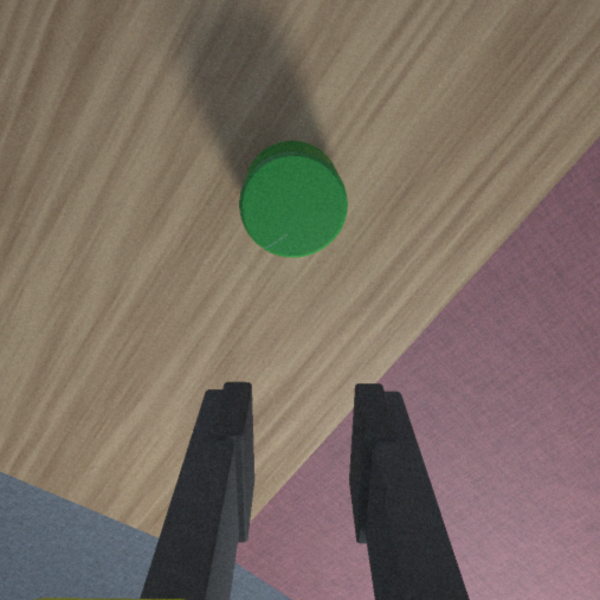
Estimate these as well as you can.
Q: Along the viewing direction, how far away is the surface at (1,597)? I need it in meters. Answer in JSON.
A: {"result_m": 1.208}
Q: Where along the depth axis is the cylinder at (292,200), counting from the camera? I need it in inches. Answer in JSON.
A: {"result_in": 6.1}
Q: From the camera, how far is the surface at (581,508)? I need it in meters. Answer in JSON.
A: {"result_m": 0.258}
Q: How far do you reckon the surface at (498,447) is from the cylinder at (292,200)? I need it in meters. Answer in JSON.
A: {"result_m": 0.165}
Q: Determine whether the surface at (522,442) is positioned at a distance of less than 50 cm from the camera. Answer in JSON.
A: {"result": true}
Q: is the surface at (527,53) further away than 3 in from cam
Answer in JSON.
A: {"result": true}
